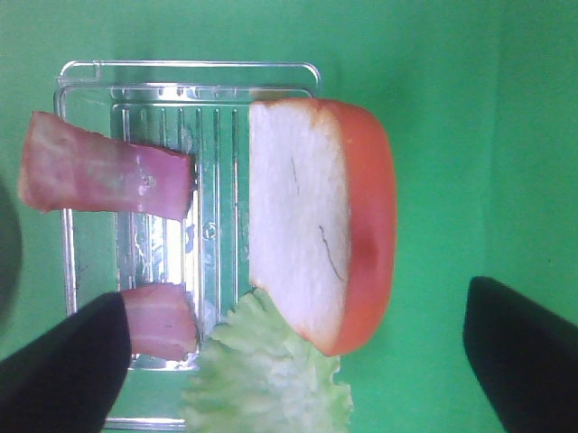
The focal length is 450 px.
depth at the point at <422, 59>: 10.6 in
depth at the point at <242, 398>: 10.1 in
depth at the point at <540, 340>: 3.5 in
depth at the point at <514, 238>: 11.1 in
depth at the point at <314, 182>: 6.7 in
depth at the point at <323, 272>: 6.5 in
